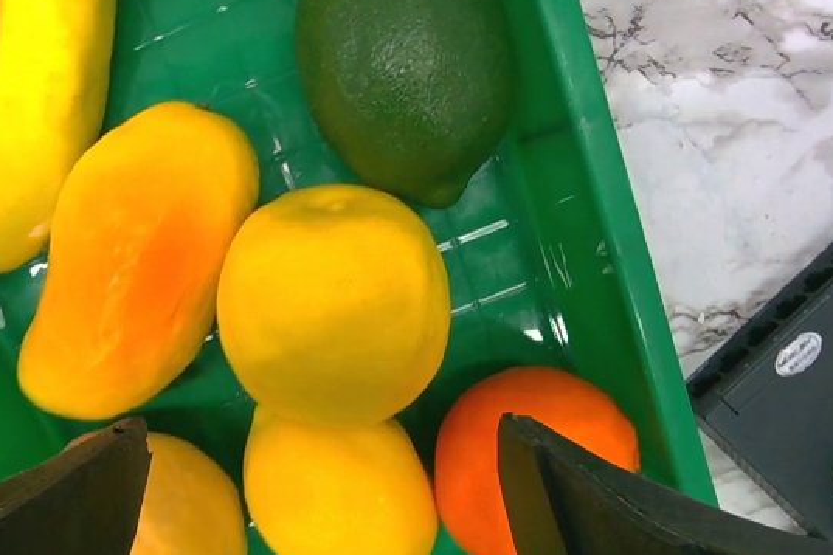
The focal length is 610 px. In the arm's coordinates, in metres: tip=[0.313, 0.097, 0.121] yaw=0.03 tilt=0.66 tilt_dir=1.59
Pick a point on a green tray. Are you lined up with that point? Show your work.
Green tray: pixel (542, 241)
Spot straight below the gripper: (329, 396)
Error right in the image: about 0.081 m
Error up in the image: about 0.043 m
Image right, in the arm's axes = (cos(yaw), sin(yaw)) = (cos(0.03), sin(0.03)) = (1.000, 0.030)
Image up, in the arm's axes = (-sin(yaw), cos(yaw)) = (-0.030, 1.000)
Move = error right * image right + error up * image up = 0.081 * (1.000, 0.030) + 0.043 * (-0.030, 1.000) = (0.080, 0.045) m
Goal = tip + move = (0.313, 0.097) + (0.080, 0.045) = (0.393, 0.142) m
Length of the move = sqrt(0.080^2 + 0.045^2) = 0.092 m
Lined up (within 0.02 m)? 0.092 >= 0.02, so no
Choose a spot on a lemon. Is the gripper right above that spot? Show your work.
Lemon: pixel (338, 496)
Spot straight below the gripper: (329, 396)
Error right in the image: about 0.001 m
Error up in the image: about -0.037 m
Image right, in the arm's axes = (cos(yaw), sin(yaw)) = (cos(0.03), sin(0.03)) = (1.000, 0.030)
Image up, in the arm's axes = (-sin(yaw), cos(yaw)) = (-0.030, 1.000)
Move = error right * image right + error up * image up = 0.001 * (1.000, 0.030) + (-0.037) * (-0.030, 1.000) = (0.002, -0.037) m
Goal = tip + move = (0.313, 0.097) + (0.002, -0.037) = (0.315, 0.060) m
Length of the move = sqrt(0.002^2 + (-0.037)^2) = 0.037 m
Lined up (within 0.02 m)? 0.037 >= 0.02, so no
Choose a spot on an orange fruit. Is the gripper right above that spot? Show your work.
Orange fruit: pixel (556, 399)
Spot straight below the gripper: (329, 396)
Error right in the image: about 0.074 m
Error up in the image: about -0.008 m
Image right, in the arm's axes = (cos(yaw), sin(yaw)) = (cos(0.03), sin(0.03)) = (1.000, 0.030)
Image up, in the arm's axes = (-sin(yaw), cos(yaw)) = (-0.030, 1.000)
Move = error right * image right + error up * image up = 0.074 * (1.000, 0.030) + (-0.008) * (-0.030, 1.000) = (0.074, -0.006) m
Goal = tip + move = (0.313, 0.097) + (0.074, -0.006) = (0.387, 0.091) m
Length of the move = sqrt(0.074^2 + (-0.006)^2) = 0.074 m
Lined up (within 0.02 m)? 0.074 >= 0.02, so no
